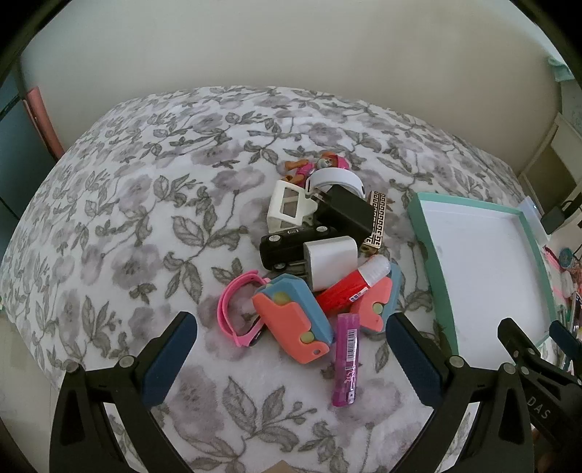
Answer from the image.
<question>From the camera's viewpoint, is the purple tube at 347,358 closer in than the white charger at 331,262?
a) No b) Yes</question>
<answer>b</answer>
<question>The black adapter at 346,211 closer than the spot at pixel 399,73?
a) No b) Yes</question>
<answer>b</answer>
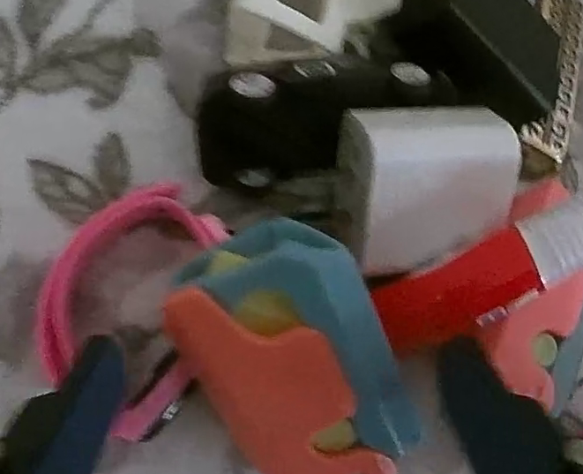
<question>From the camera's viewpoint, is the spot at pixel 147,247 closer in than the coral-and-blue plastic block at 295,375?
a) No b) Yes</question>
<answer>a</answer>
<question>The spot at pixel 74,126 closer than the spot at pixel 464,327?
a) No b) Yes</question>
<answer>a</answer>
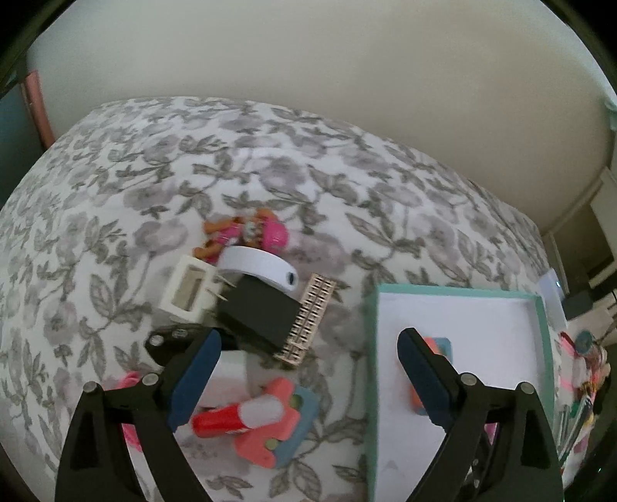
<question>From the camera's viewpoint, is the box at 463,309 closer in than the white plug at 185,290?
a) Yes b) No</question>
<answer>b</answer>
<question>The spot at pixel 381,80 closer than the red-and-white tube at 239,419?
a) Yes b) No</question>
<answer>b</answer>
